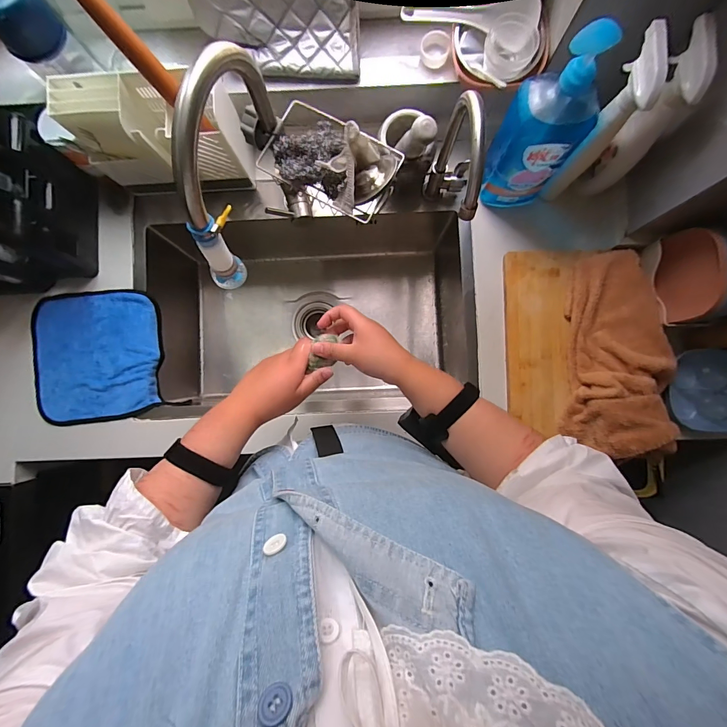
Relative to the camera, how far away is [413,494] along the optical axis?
9.79 inches

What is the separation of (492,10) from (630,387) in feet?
2.060

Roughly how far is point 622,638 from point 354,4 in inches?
30.47

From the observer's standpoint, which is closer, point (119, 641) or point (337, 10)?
point (119, 641)

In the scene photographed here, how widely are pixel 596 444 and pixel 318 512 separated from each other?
0.580 m

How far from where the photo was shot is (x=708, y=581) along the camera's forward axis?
180 mm

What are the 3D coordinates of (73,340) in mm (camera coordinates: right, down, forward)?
(-551, -42, 676)

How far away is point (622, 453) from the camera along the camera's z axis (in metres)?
0.600

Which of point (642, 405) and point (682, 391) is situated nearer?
point (642, 405)

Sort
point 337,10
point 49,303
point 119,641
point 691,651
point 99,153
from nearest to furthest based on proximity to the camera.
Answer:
point 691,651, point 119,641, point 337,10, point 99,153, point 49,303

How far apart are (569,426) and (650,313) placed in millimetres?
236

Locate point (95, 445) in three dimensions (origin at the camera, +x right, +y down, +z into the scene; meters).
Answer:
(-0.559, 0.172, 0.739)

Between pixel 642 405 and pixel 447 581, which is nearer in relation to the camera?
pixel 447 581

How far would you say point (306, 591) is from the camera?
190mm

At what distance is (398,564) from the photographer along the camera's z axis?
0.657 ft

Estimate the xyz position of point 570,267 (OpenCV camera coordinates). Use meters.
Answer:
(0.379, -0.174, 0.650)

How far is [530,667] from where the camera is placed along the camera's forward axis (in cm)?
15.5

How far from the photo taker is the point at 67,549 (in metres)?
0.317

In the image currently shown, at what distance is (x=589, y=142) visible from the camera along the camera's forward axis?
527 mm

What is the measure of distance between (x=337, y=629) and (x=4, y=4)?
2.719ft

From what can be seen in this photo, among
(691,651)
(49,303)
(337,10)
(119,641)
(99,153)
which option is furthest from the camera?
(49,303)

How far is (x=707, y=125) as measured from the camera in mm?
490

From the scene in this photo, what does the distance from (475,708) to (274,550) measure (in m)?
0.125
